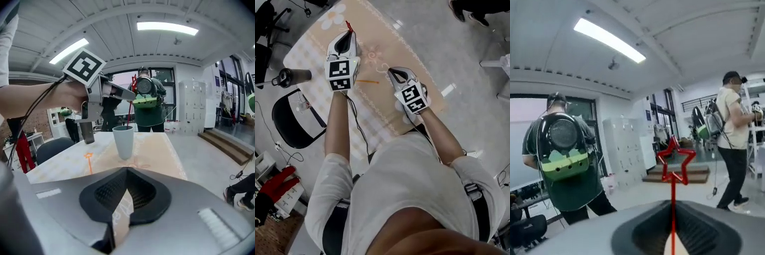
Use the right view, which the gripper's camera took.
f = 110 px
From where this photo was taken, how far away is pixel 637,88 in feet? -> It's about 12.3 feet away.
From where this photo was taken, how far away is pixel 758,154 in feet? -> It's about 3.0 feet away.
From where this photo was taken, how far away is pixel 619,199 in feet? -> It's about 6.7 feet away.
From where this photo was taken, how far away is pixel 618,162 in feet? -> It's about 8.4 feet away.
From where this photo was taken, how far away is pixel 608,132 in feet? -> It's about 9.3 feet away.
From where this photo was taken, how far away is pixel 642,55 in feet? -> It's about 5.8 feet away.
